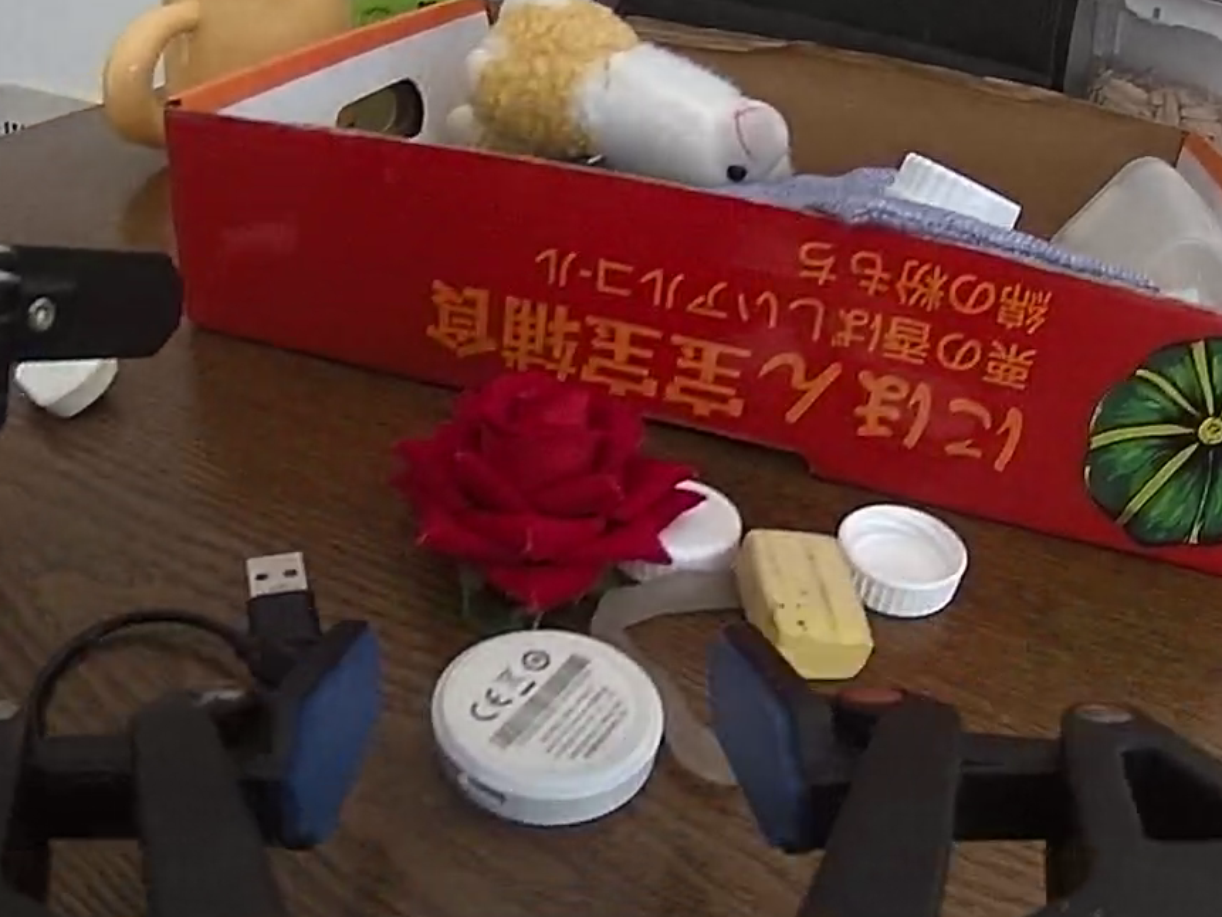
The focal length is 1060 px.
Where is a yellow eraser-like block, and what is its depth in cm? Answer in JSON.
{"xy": [804, 603], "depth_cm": 20.2}
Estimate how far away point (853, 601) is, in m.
0.203
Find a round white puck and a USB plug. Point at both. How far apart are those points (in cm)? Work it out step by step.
Round white puck: pixel (548, 728), depth ≈ 17.5 cm
USB plug: pixel (281, 582), depth ≈ 20.8 cm
Gap in the image plane ≈ 5.7 cm
Depth gap = 20.8 - 17.5 = 3.3 cm
Total distance = sqrt(gap in the image plane^2 + depth gap^2) = sqrt(5.7^2 + 3.3^2) = 6.6 cm
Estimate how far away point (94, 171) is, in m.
0.449
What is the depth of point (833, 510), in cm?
25.0
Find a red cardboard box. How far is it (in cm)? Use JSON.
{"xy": [775, 310], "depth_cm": 24.2}
